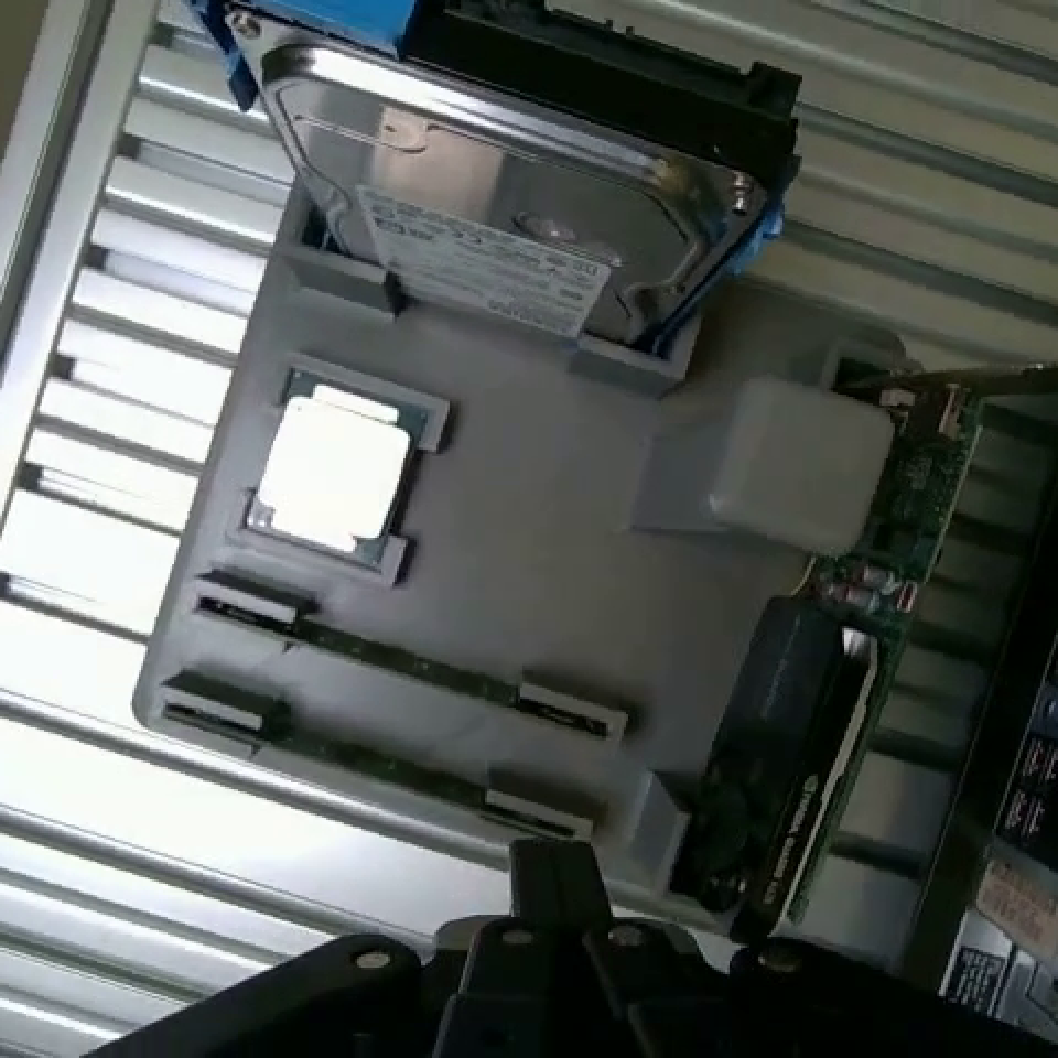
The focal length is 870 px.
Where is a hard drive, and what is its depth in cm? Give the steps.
Pixel: (556, 175)
Opposite edges: (258, 91), (773, 231)
Span in pixels = √((773 - 258)² + (231 - 91)²) = 534 px
Real span ≈ 10.2 cm
Distance from the camera = focal length × real span / span in pixels = 870 × 10.2 / 534 = 16.6 cm
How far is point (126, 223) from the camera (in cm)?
30.2
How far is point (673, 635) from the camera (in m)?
0.30
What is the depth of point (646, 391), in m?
0.28
